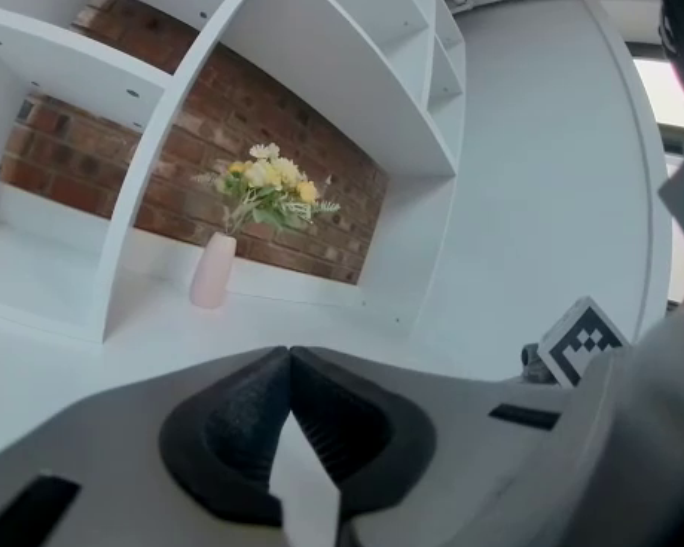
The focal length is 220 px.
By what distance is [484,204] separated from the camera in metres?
0.708

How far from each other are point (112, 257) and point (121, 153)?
337 mm

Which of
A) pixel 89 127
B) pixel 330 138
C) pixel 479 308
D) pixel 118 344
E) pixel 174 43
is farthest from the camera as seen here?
pixel 479 308

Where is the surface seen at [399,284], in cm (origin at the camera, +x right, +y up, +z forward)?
(17.6, -3.6, 70.6)

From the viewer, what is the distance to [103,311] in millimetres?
126

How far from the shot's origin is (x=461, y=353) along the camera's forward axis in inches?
28.30

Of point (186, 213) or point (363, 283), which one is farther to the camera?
point (363, 283)

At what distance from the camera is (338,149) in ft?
2.159

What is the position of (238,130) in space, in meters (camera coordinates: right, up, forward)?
(-0.230, 0.333, 0.411)

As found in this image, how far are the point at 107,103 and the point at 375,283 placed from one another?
777mm

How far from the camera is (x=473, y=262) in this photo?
710 millimetres

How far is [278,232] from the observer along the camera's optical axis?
59.2 cm

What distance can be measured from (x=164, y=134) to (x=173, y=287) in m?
0.280

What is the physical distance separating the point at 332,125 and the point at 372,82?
30.0 centimetres

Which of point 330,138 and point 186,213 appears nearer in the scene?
point 186,213

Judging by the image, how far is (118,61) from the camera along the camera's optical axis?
67 mm

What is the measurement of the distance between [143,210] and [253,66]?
17.43 inches

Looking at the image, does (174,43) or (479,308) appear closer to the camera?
(174,43)

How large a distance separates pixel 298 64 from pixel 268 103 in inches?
6.29

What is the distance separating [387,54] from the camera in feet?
1.502

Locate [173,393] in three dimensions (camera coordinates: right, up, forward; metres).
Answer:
(-0.050, -0.041, 0.056)

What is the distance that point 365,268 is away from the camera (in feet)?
2.595

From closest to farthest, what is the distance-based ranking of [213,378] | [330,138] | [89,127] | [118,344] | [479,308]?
1. [213,378]
2. [118,344]
3. [89,127]
4. [330,138]
5. [479,308]
